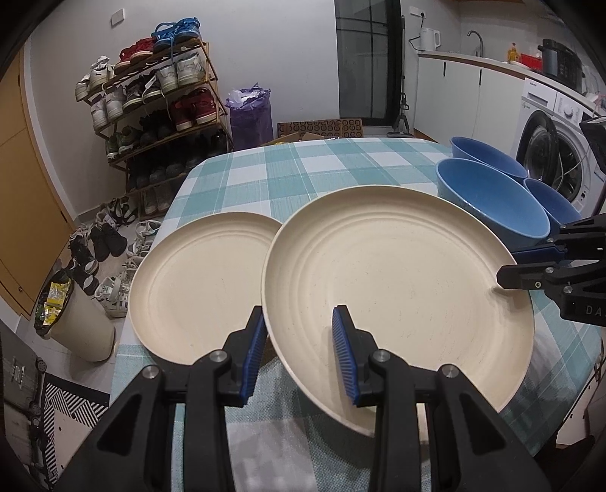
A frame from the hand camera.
Please tell me whether the large round plate @ [397, 288] or the surface at [165, 308] is farther from the camera.
A. the large round plate @ [397, 288] B. the surface at [165, 308]
B

What's the distance to the surface at [109, 267] from the camera position?
A. 188.8 cm B. 42.2 cm C. 399.2 cm D. 89.2 cm
D

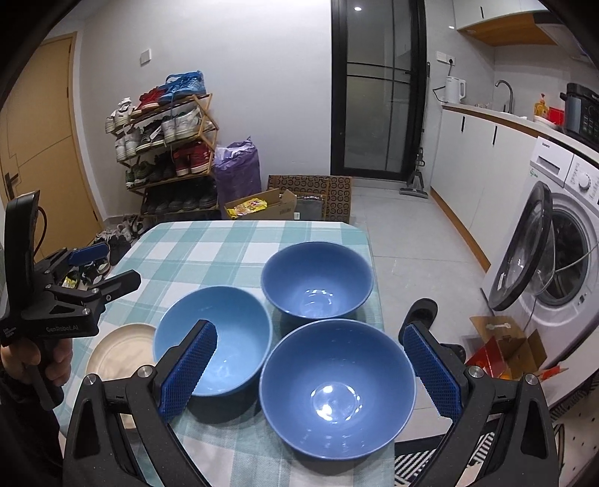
Please tell me whether the checked tablecloth @ [210, 247] or the surface at [252, 98] is farther from the camera.
A. the surface at [252, 98] B. the checked tablecloth @ [210, 247]
A

What's the distance to the surface at [431, 113] from the camera position?
A. 142.9 cm B. 67.2 cm
A

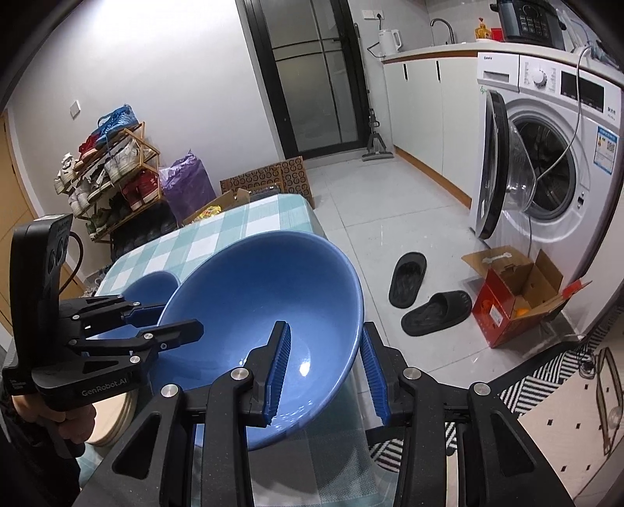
Please tell me whether the surface at [242, 384] or the surface at [364, 445] is farther from the camera.
A. the surface at [242, 384] B. the surface at [364, 445]
B

What's the distance to the surface at [317, 266] from the camera position?
A. 9.0 cm B. 18.2 cm
B

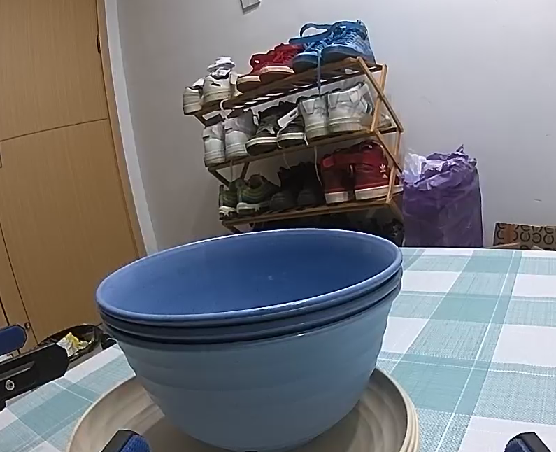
Please tell me whether the surface at [466, 292] or the nested bowls @ [251, 336] is farther from the camera.
A. the surface at [466, 292] B. the nested bowls @ [251, 336]
A

What's the distance to the surface at [75, 54] from the camera position?
A. 667.8 cm B. 200.0 cm C. 365.4 cm D. 109.4 cm
B

